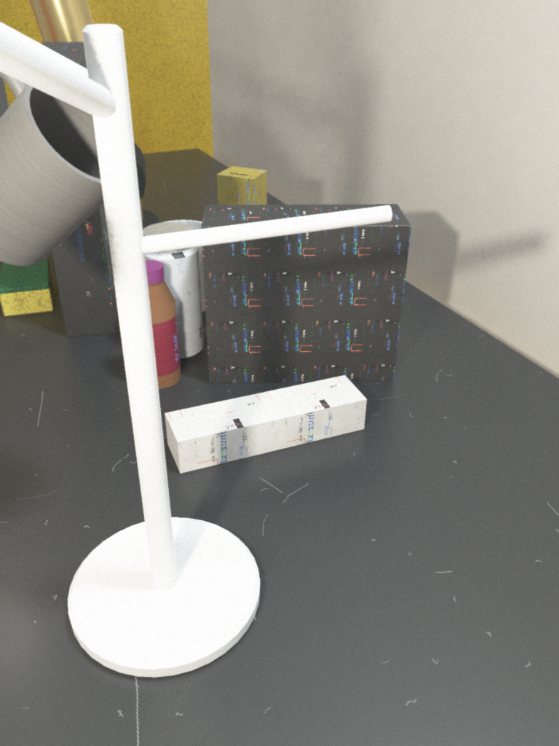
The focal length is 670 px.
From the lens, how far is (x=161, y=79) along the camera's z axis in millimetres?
2647

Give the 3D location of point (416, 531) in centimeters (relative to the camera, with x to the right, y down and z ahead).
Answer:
(10.8, 12.4, 52.7)

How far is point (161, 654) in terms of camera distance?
1.365 feet

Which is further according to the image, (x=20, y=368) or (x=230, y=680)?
(x=20, y=368)

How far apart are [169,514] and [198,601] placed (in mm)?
67

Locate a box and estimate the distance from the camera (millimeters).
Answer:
(304,297), 660 millimeters

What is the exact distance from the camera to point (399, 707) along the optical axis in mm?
403

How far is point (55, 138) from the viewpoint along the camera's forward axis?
431 millimetres

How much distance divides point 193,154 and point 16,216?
1210mm

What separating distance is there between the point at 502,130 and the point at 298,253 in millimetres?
322

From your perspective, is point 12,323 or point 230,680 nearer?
point 230,680

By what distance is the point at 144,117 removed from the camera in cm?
271.5

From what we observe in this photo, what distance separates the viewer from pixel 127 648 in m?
0.420

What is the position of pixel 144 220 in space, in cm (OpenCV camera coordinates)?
(-20.9, -23.6, 104.1)

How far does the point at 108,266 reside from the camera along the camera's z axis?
2.574 ft

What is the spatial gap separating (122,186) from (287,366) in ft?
1.322

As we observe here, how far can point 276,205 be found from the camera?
0.672 m

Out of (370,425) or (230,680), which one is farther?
(370,425)
